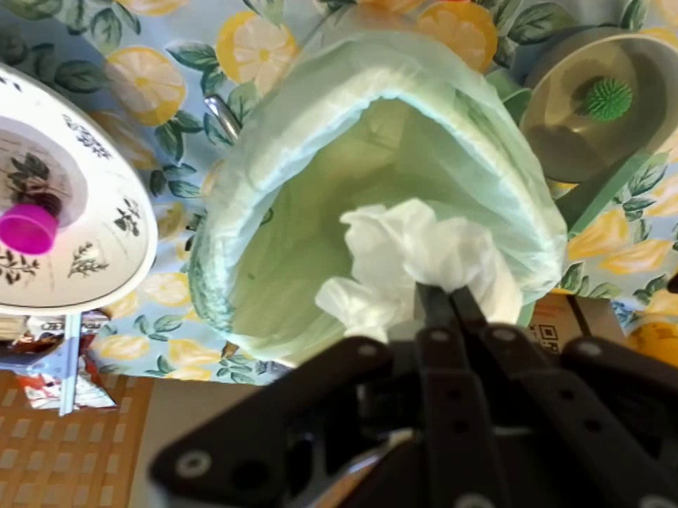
Estimate the camera's range to the white bowl located at (129, 260). Reply in plain English.
It's about 0.595 meters away.
Could you estimate how far the beige bowl located at (676, 78) is from the camera? Reply in plain English.
Somewhere near 0.437 meters.
So which is further, the bin located at (292, 205) or the point at (106, 452)? Reply in plain English.
The point at (106, 452) sits farther back.
How far is the point at (17, 119) beyond the napkin located at (391, 247) as seen from the camera? Reply in plain English.
0.339 meters, approximately.
Which of the two, the point at (111, 402) or the point at (195, 153), is further from the camera? Reply in plain English.
The point at (111, 402) sits farther back.
distance the point at (195, 153) and the napkin located at (391, 247)
Reply in plain English.
Somewhere around 0.420 meters.
Camera-to-point at (664, 422) range? Reply in plain English.
I'd estimate 0.106 meters.
If I'm looking through this camera, how far away is the point at (527, 43)? Reply in plain English.
0.470 meters.
